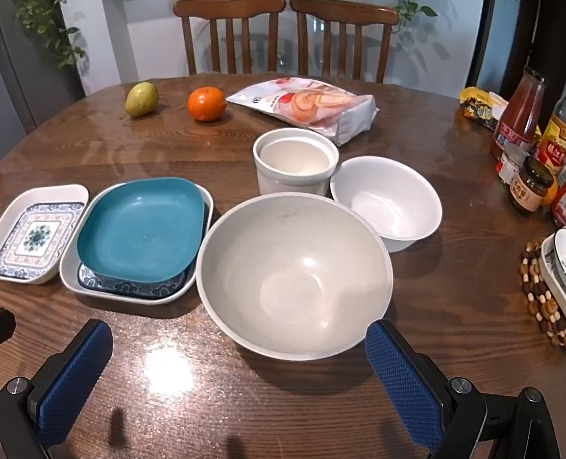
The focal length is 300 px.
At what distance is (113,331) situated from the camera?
0.22 m

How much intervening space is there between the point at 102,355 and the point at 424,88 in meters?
1.67

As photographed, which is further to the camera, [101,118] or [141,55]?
[141,55]

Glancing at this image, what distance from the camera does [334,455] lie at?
0.559 ft

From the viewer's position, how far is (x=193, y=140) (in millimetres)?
408

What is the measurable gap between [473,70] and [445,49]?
210 mm

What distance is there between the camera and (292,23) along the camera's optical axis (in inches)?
42.03

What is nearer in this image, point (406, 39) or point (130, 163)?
point (130, 163)

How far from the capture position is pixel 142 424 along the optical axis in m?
0.17

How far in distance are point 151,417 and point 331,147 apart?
29.4 centimetres

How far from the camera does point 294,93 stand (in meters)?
0.42

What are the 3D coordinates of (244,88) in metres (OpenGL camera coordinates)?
(-0.064, 0.256, -0.503)

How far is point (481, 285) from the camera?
27.1cm

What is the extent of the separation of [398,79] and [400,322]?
1.43 metres

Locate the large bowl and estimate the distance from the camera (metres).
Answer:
(294, 278), 0.256 metres

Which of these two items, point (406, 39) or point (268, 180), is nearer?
point (268, 180)

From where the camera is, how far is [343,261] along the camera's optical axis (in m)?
0.25

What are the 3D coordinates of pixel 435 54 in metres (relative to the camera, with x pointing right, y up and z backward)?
(0.784, 0.849, -1.176)
